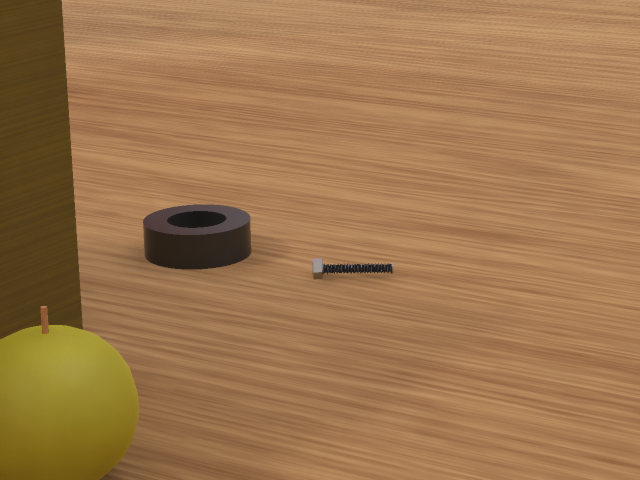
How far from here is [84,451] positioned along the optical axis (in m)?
0.600

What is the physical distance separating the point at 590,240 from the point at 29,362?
0.405 metres

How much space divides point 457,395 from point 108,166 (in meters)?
0.442

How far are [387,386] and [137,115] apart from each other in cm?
55.6

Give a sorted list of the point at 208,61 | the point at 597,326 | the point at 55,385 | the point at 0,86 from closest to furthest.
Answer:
the point at 55,385 < the point at 0,86 < the point at 597,326 < the point at 208,61

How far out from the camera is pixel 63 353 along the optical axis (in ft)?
1.981

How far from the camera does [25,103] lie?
723mm

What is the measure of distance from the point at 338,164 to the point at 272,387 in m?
0.379

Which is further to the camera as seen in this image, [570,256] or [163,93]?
[163,93]

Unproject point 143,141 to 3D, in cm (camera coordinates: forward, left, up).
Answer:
(115.0, 12.2, 6.8)

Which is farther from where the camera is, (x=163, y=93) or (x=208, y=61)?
(x=208, y=61)

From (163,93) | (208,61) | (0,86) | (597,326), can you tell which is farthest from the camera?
(208,61)

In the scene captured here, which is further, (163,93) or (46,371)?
(163,93)

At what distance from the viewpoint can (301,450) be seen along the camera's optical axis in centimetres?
65.7

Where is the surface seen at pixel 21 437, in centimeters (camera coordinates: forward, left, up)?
(59.3, 10.6, -7.0)

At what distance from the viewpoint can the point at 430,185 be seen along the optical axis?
102.8 centimetres

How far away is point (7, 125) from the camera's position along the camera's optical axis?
0.716m

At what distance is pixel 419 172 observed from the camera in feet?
3.470

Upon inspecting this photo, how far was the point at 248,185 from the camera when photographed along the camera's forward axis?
1.036 m

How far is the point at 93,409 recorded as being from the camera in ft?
1.965

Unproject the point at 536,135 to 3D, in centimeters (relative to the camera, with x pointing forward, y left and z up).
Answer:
(114.6, -14.9, 7.2)

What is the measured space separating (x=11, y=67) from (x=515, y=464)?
0.271 meters

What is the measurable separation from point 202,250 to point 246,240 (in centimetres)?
2.9
